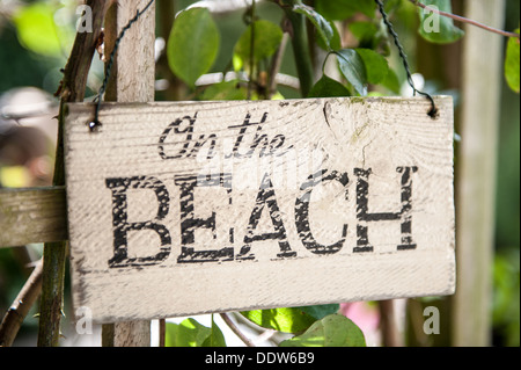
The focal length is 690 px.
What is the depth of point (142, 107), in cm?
31.3
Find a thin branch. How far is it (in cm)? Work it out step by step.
Position in the image: (277, 64)
Endpoints: (269, 98), (287, 21)
Apparent size = sqrt((287 - 269)^2 + (98 - 21)^2) = 79 px
Actual size: about 4.9 cm
Distance from the camera = focal length * actual size / apparent size = 690 * 4.9 / 79 = 42.8 cm
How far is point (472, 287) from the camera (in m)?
0.57
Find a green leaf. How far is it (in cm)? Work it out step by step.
Position in the image: (329, 334)
Endpoints: (280, 343), (361, 331)
Apparent size = sqrt((361 - 280)^2 + (343 - 331)^2) = 82 px
Actual size: about 4.1 cm
Distance from the camera = focal length * actual size / apparent size = 690 * 4.1 / 82 = 34.5 cm
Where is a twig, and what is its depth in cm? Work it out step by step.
Position in the image: (301, 50)
Endpoints: (291, 7), (307, 95)
Apparent size = sqrt((307 - 291)^2 + (95 - 7)^2) = 89 px
Actual size: about 5.2 cm
Distance from the camera = focal length * actual size / apparent size = 690 * 5.2 / 89 = 40.3 cm
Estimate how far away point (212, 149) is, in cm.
31.9
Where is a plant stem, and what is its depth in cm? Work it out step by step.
Position in the image: (236, 329)
Endpoints: (221, 313), (251, 346)
Apparent size = sqrt((251 - 221)^2 + (346 - 313)^2) = 45 px
Actual size: about 2.4 cm
Distance from the camera = focal length * actual size / apparent size = 690 * 2.4 / 45 = 36.8 cm
